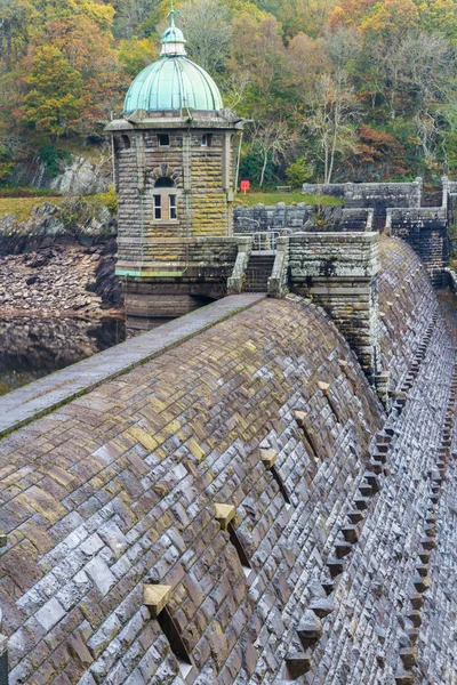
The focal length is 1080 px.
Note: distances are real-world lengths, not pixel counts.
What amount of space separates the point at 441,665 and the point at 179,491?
8.01 meters

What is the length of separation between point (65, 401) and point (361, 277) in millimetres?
16811

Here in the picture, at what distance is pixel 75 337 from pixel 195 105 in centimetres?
3325

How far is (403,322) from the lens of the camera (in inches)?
1677

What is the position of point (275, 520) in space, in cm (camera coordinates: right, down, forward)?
(75, 280, 1703)

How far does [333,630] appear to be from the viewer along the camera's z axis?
54.2ft

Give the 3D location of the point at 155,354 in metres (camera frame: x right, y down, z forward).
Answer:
(-1.32, 0.22, 19.58)

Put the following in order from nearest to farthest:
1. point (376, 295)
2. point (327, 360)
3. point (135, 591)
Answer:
point (135, 591) < point (327, 360) < point (376, 295)

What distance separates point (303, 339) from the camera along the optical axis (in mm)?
26359

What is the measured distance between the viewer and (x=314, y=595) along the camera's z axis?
54.3 feet

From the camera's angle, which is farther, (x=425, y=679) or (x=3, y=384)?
(x=3, y=384)

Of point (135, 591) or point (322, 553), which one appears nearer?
point (135, 591)

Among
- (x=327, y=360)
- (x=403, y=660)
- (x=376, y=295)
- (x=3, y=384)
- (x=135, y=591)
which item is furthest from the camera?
(x=3, y=384)

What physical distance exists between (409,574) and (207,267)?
14817 millimetres

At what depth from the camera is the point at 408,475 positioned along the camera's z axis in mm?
27125

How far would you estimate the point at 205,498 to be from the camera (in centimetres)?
1480

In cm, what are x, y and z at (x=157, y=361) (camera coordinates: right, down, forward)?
(-126, 33, 1902)

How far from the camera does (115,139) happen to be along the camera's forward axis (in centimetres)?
3509

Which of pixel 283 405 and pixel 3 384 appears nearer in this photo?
pixel 283 405

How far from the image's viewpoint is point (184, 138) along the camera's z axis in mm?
34406

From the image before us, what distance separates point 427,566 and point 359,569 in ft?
13.0

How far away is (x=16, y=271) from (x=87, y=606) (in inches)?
2778

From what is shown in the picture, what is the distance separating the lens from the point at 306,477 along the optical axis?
19.9m
